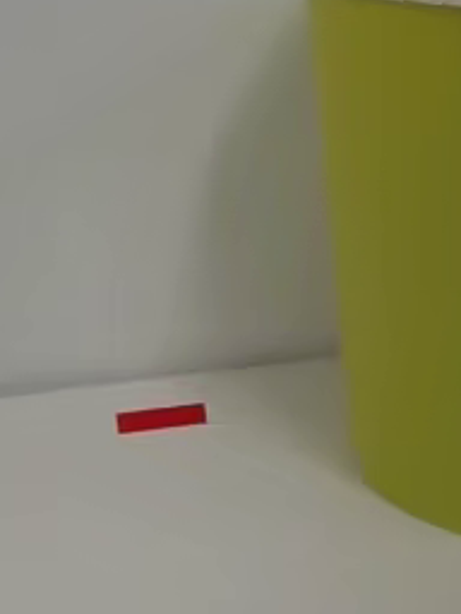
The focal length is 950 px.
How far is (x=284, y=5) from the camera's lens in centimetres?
45.1

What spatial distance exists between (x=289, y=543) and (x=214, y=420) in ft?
0.333

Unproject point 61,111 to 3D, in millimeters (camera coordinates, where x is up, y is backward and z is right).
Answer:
(93, -461, -80)

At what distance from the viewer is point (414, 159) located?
324mm

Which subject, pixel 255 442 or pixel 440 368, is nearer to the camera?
pixel 440 368

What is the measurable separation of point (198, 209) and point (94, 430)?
0.125 m

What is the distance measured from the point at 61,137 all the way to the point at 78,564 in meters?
0.201

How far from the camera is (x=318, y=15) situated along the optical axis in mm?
336

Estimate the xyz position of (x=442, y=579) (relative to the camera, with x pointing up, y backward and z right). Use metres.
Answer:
(-0.112, -0.379, 0.087)

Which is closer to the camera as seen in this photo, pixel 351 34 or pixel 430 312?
pixel 351 34

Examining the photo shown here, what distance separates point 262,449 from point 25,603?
137 mm

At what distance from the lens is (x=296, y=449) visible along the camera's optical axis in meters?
0.465

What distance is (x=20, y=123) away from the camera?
1.514 feet

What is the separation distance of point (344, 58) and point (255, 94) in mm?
143

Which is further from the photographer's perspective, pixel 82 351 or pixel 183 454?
pixel 82 351

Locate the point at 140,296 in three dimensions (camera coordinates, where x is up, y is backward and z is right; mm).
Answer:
(6, -509, -47)

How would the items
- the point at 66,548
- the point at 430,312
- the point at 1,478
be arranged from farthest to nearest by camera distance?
1. the point at 1,478
2. the point at 66,548
3. the point at 430,312

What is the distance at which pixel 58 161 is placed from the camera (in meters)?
0.472

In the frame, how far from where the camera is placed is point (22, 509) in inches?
17.20

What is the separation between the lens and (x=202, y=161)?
0.480m

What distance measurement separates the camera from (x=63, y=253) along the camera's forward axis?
0.493 meters

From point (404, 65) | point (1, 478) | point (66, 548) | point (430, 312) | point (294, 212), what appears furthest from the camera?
point (294, 212)

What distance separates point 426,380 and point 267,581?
10.5 cm
